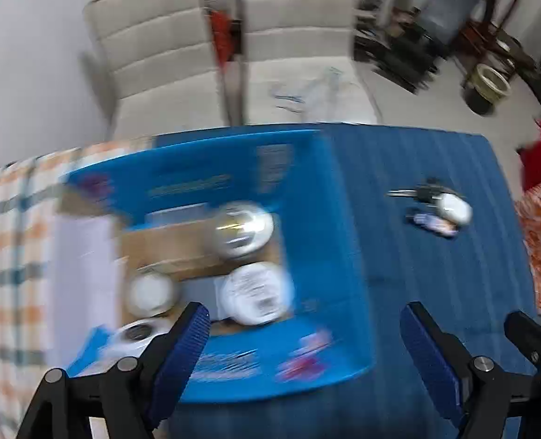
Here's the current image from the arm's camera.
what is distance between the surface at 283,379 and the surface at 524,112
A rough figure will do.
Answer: 245 centimeters.
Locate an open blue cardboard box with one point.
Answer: 330,245
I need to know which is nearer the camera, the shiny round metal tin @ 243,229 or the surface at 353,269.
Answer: The surface at 353,269.
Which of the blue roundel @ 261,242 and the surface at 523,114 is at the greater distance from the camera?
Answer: Not in the image.
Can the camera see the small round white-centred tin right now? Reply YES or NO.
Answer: YES.
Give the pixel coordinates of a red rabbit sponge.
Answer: Not in the image.
